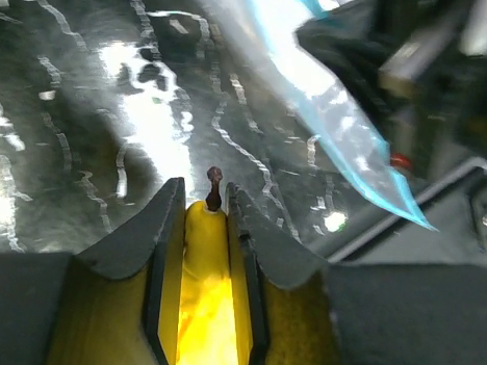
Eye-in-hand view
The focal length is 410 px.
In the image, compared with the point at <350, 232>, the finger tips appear higher.
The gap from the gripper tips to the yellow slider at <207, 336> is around 0.049 m.
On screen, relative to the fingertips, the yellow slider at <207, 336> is lower.
